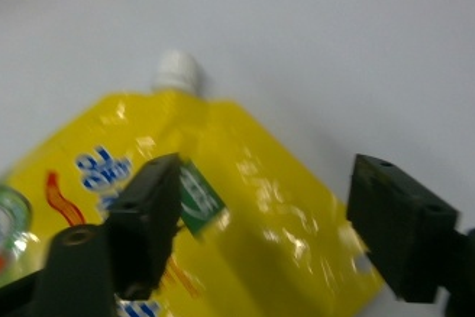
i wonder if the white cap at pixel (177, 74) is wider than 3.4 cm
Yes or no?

No.

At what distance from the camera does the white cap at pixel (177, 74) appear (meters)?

0.149 m.

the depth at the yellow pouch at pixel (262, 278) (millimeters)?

126 mm.

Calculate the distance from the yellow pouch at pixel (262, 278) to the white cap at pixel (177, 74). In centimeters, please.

9.9 cm.

